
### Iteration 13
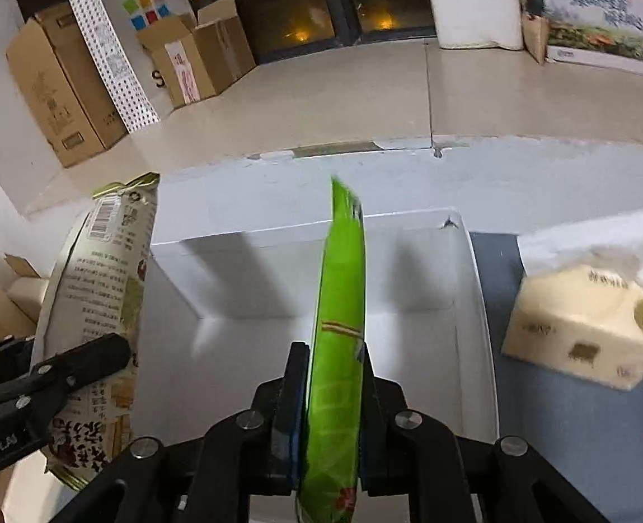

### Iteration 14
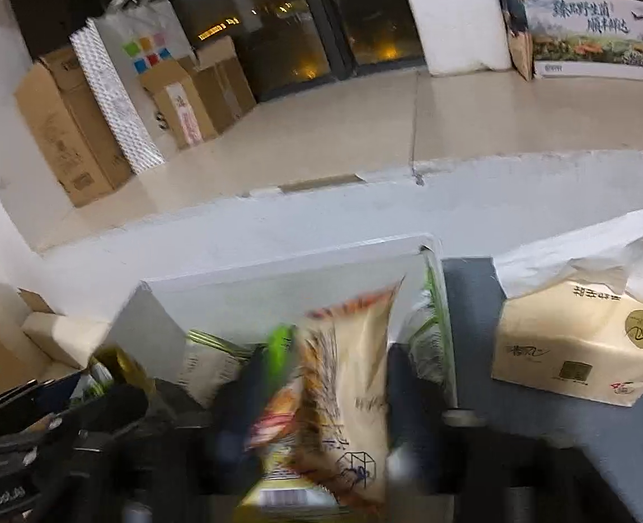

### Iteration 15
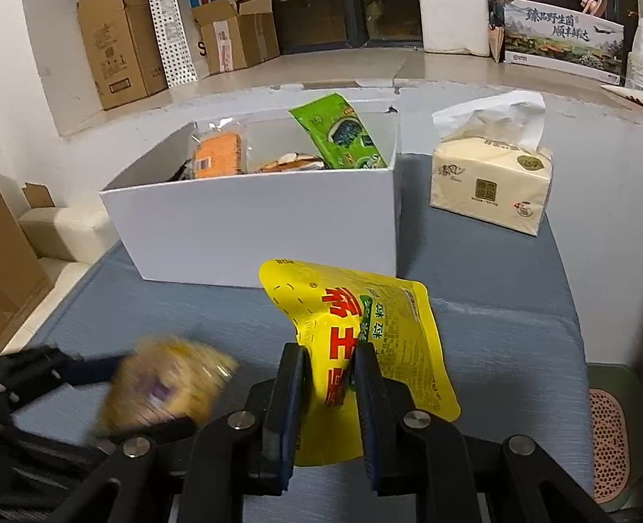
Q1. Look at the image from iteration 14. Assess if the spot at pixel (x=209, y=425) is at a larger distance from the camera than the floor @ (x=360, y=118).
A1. No.

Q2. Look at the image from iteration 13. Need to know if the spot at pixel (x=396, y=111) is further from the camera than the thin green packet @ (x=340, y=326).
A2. Yes.

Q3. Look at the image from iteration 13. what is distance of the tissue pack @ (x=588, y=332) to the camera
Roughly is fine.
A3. Around 0.18 metres.

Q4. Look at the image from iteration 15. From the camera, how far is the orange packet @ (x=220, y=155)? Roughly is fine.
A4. Around 0.34 metres.

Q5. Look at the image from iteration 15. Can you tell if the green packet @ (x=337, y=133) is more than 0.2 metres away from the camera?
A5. Yes.

